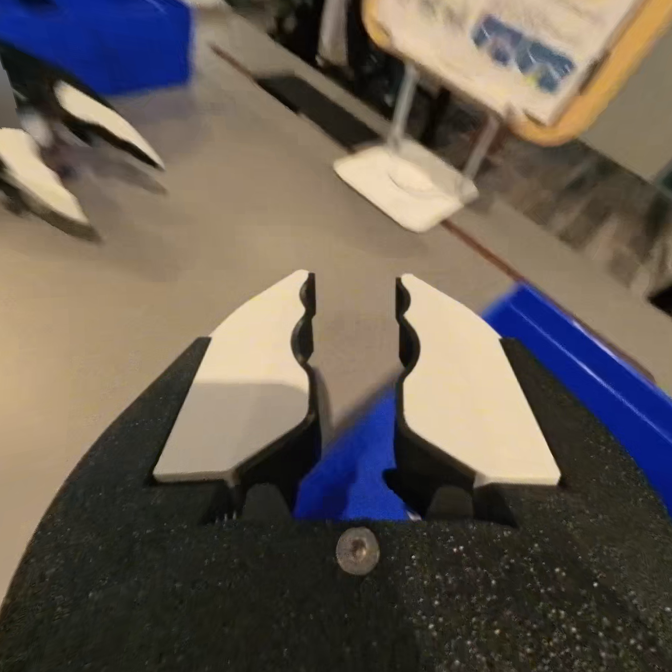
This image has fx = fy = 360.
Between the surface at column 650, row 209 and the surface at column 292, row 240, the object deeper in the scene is the surface at column 650, row 209.
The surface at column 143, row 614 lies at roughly 5 cm from the camera.
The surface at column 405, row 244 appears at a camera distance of 47 cm.
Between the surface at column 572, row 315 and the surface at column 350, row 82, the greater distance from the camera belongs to the surface at column 350, row 82.
